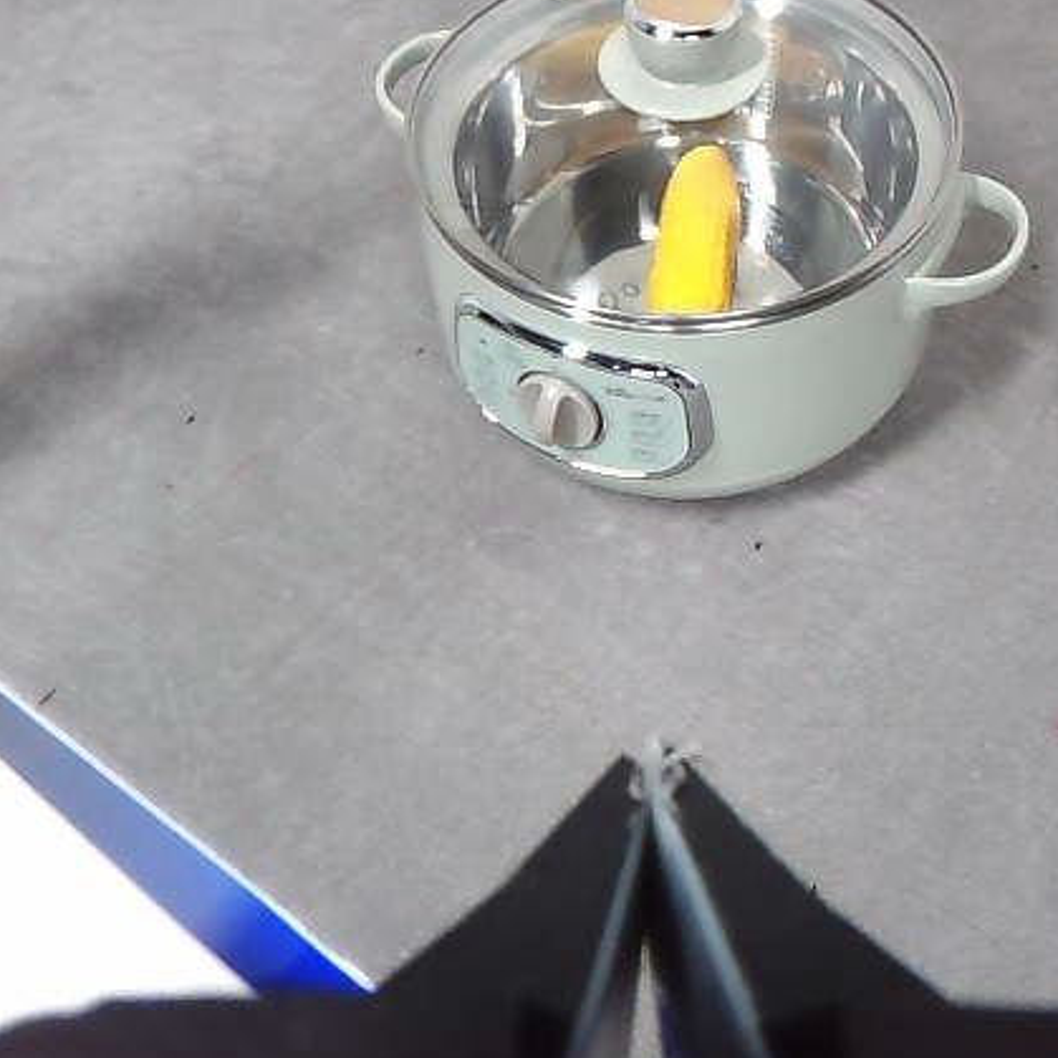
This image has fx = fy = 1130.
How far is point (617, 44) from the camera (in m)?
0.476
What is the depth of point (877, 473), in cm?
56.2
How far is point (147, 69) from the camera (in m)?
0.723
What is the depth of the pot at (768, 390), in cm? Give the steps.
True span ≈ 24.4 cm
Opposite edges: (448, 334), (954, 86)
Apparent span = sqrt((954 - 448)^2 + (334 - 86)^2) = 564 px
Distance = focal length * true span / apparent span = 1130 * 24.4 / 564 = 48.9 cm
